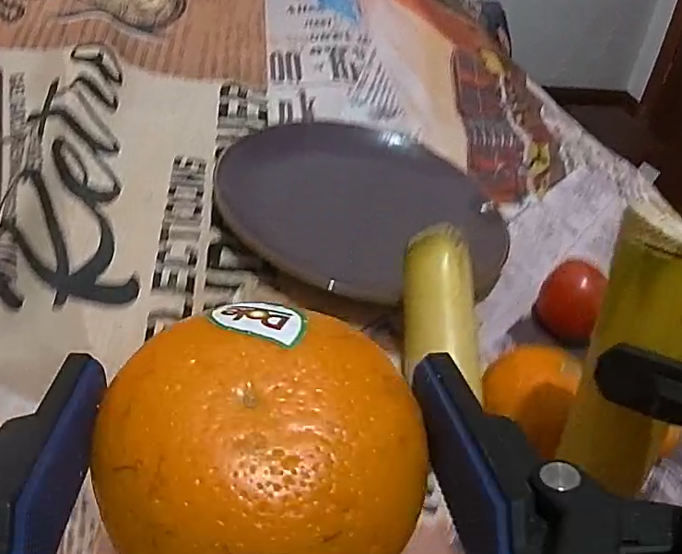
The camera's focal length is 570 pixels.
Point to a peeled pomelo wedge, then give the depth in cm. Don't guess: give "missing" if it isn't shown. missing
distance from camera to the spot at pixel column 280, row 463? Answer in a sentence. The spot at pixel column 280, row 463 sits 8.5cm from the camera.
Any large orange in view? (Y/N) Y
Locate the newspaper-print cloth with one point. Don't guess: give "missing" if it isn't shown. column 41, row 176
In terms of depth, which comes first from the camera: the spot at pixel column 389, row 88 or the spot at pixel column 40, row 302? Answer in a sentence. For the spot at pixel column 389, row 88 versus the spot at pixel column 40, row 302, closer to the camera is the spot at pixel column 40, row 302.
